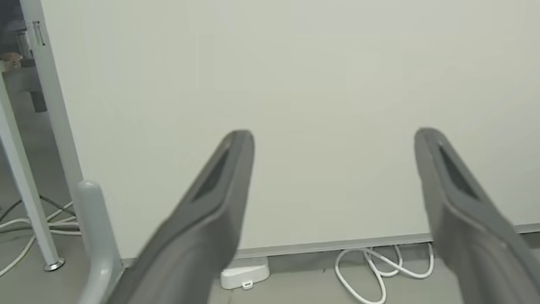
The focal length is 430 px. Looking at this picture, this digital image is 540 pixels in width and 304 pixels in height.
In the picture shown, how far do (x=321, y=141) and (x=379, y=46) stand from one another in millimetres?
187

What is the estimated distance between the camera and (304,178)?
2.480ft

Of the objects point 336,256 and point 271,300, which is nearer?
point 271,300

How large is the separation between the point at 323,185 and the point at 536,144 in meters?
0.394

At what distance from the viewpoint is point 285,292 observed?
82.9 cm

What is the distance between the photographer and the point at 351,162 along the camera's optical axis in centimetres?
73.7

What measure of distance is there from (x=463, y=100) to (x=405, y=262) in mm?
355

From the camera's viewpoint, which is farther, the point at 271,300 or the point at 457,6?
the point at 271,300

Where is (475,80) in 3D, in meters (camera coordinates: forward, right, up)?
(0.655, 0.341, 0.116)

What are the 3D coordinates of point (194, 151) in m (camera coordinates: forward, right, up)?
(0.744, -0.121, 0.002)

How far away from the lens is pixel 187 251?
7.9cm

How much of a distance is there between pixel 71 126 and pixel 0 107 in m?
0.219

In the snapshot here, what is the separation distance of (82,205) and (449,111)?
0.642 metres

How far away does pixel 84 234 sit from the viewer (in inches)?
32.03

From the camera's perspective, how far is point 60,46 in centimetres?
68.0

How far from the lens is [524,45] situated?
62.2cm

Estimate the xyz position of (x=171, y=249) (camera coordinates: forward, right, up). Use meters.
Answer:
(0.079, -0.016, -0.017)

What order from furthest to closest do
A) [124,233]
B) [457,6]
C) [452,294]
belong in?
[124,233], [452,294], [457,6]

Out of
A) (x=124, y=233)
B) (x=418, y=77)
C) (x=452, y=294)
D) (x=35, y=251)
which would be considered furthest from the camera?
(x=35, y=251)

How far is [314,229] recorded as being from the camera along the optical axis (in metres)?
0.801

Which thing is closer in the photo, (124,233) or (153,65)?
(153,65)

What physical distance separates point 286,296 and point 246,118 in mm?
345

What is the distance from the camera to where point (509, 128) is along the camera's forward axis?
68.9cm
